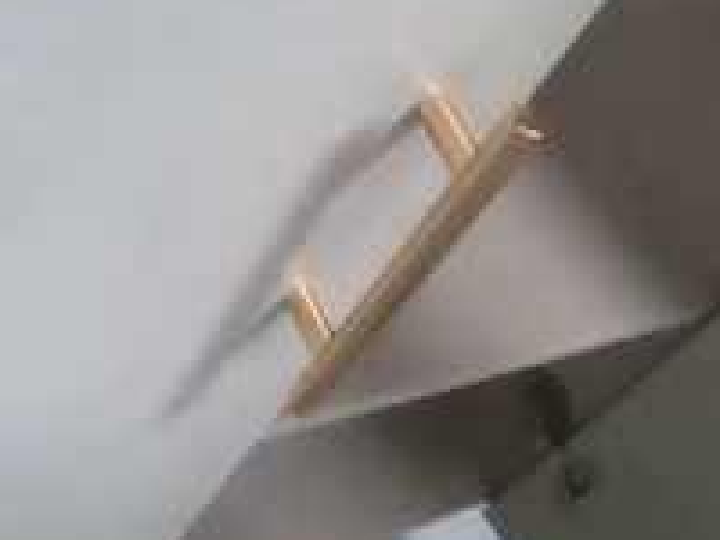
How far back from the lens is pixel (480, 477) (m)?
0.974 m

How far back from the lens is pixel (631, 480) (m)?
0.852 m

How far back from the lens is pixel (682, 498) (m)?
0.823 m

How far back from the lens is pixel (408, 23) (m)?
0.299 m

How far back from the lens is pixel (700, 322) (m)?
0.789 m

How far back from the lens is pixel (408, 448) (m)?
1.007 m

